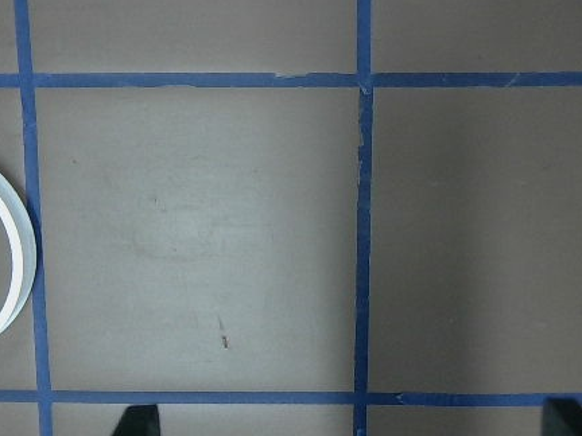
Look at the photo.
measured depth of the spot at pixel (434, 116) ... 44 cm
the spot at pixel (183, 384) distance from the spot at pixel (346, 359) ... 13 cm
the spot at pixel (565, 378)–the spot at pixel (263, 179) distance ... 27 cm
